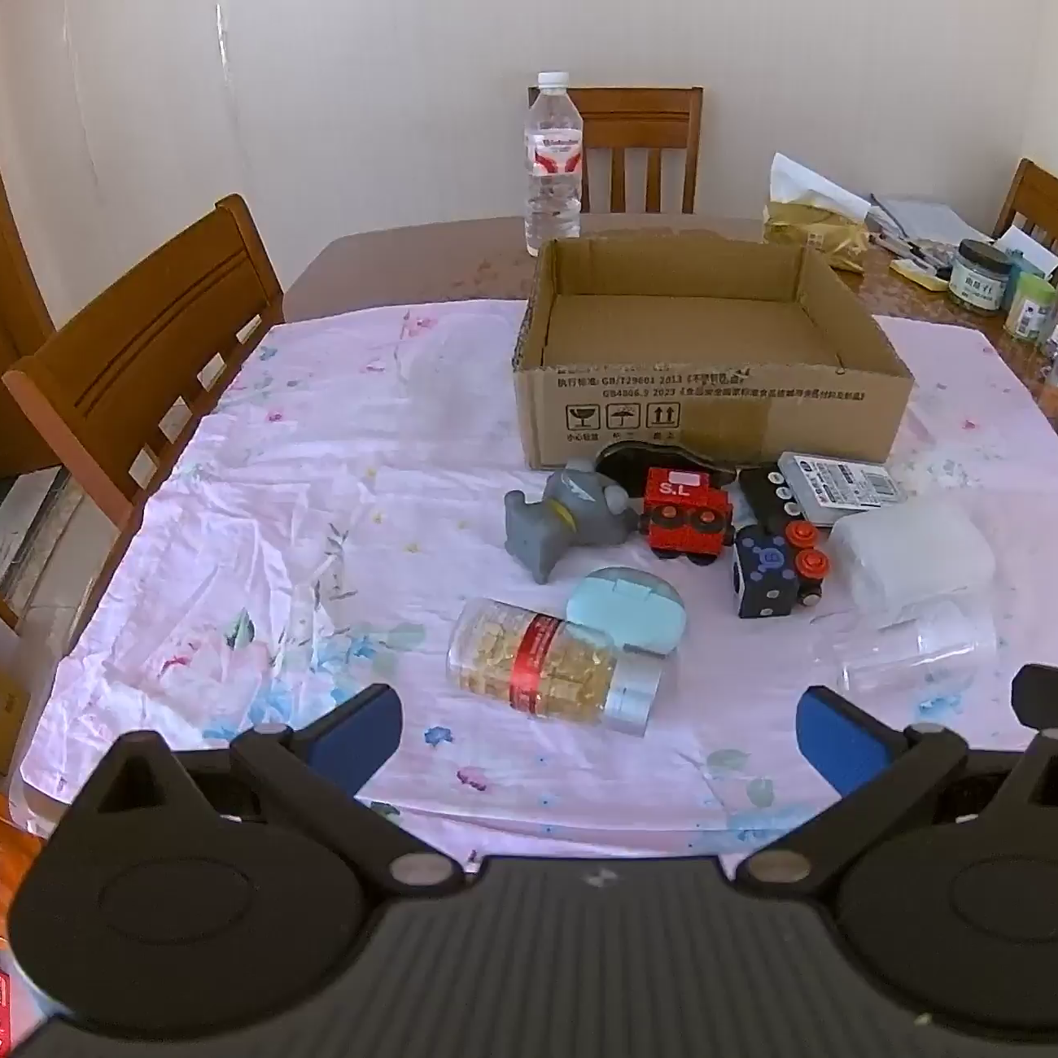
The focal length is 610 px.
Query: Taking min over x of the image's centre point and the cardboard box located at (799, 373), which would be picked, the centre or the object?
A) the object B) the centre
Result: B) the centre
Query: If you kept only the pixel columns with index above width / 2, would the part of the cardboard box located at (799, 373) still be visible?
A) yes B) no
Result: A) yes
